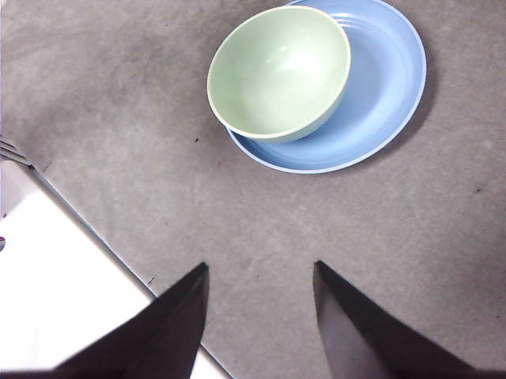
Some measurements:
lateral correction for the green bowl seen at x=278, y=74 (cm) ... right: 2
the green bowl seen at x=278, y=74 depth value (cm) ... 38
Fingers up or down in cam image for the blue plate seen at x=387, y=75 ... up
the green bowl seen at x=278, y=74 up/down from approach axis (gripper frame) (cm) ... up: 5
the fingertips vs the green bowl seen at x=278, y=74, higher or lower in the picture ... lower
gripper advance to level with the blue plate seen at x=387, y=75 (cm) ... 26
